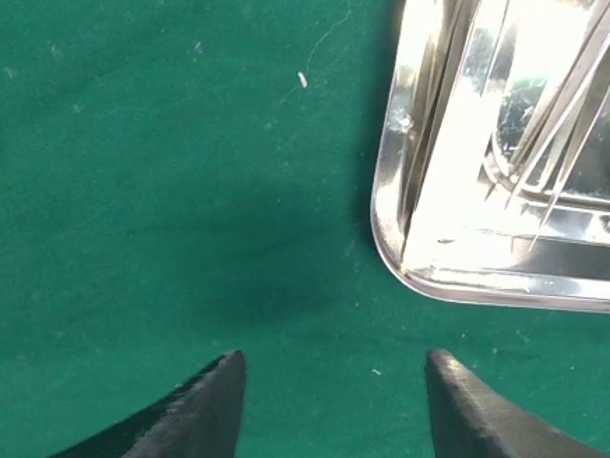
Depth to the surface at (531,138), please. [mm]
174 mm or so.
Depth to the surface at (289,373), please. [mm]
191 mm or so.
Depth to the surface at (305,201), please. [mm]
174 mm or so.
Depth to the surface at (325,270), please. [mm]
181 mm or so.
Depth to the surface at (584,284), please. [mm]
191 mm or so.
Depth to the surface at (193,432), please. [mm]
101 mm or so.
